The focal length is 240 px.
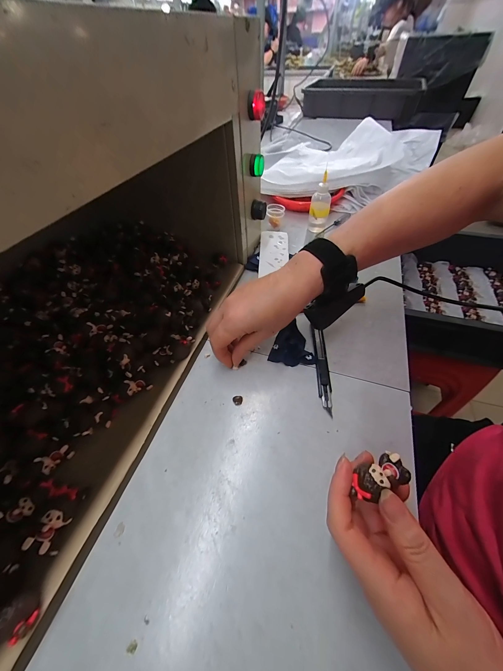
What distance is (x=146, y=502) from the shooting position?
226 millimetres

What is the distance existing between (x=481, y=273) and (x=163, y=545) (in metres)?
1.032

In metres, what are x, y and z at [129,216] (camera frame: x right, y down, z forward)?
(-0.219, -0.213, 0.431)

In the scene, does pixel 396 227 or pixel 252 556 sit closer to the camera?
pixel 252 556

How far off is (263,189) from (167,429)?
1.844 ft

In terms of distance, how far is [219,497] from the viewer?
0.227m

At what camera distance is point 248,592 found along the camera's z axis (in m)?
0.187

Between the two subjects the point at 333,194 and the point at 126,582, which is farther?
the point at 333,194

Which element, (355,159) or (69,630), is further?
(355,159)

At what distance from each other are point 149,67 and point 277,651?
17.24 inches

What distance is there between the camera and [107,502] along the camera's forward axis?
0.215 meters

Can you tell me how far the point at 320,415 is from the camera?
0.892 feet

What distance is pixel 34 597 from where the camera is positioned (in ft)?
0.556

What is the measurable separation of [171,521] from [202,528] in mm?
29

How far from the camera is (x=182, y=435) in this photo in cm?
26.2

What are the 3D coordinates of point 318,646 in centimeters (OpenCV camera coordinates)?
(4.7, 21.9, 17.0)

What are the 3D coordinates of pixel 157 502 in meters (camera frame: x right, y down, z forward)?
(-0.088, 0.157, 0.225)

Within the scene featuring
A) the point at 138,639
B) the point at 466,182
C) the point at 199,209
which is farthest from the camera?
the point at 199,209

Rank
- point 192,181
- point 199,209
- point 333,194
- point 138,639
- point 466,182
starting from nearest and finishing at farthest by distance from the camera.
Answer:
point 138,639 → point 466,182 → point 192,181 → point 199,209 → point 333,194

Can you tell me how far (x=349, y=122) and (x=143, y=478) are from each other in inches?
65.33

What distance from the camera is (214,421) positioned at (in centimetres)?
27.2

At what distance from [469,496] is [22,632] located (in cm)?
41.6

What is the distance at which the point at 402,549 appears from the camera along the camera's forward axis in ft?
0.496
